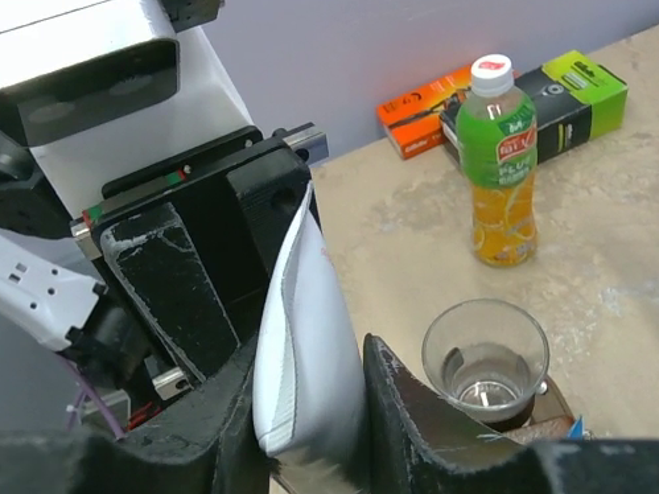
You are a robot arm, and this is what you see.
How far is point (x=370, y=210) from point (x=633, y=93) (centimetres)? Leave out the unit.
34.5
What is the distance between the camera and point (x=281, y=444) (centimetres)? Leave out the unit.
8.5
Give the depth of point (x=370, y=210) relative to the camera. Give it in centimetres. Leave out the unit.
64.6
Which is nearest the camera out of point (x=410, y=361) and point (x=633, y=93)?
point (x=410, y=361)
Quick one: depth of point (x=359, y=31) (centimetres)? Leave out the unit.
65.7
depth of point (x=658, y=123)
Give it in centimetres. Leave out the unit.
59.5
Guess how far point (x=406, y=177) is from the lens. Give it in centimetres. Leave out the unit.
66.2
